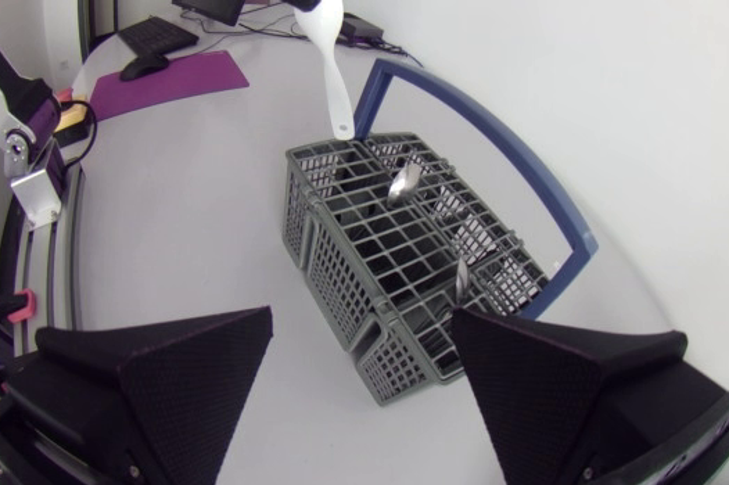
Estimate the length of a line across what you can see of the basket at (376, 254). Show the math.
Physical size ≈ 18.0 cm
Edges: (320, 308), (467, 186)
Apparent size = √((467 − 320)² + (308 − 186)²) = 191 px
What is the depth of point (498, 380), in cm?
7.0
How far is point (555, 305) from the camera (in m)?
0.39
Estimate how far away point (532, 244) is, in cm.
45.4
